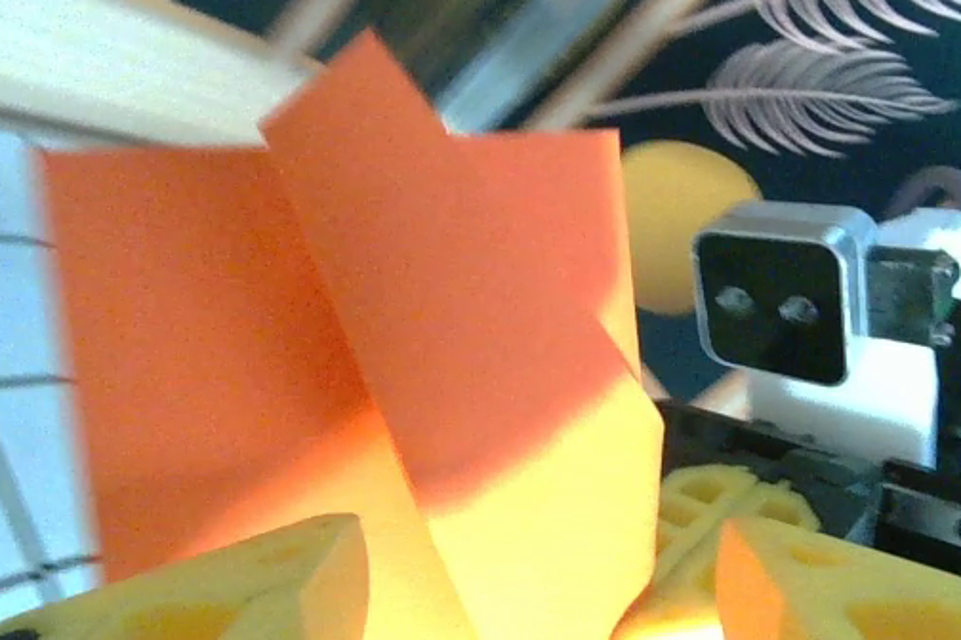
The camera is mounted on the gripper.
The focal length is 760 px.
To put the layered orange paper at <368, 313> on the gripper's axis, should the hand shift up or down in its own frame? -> up
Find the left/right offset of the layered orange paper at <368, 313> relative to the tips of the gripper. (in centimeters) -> left by 2.4 cm
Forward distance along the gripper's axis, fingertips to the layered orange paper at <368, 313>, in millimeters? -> 24 mm
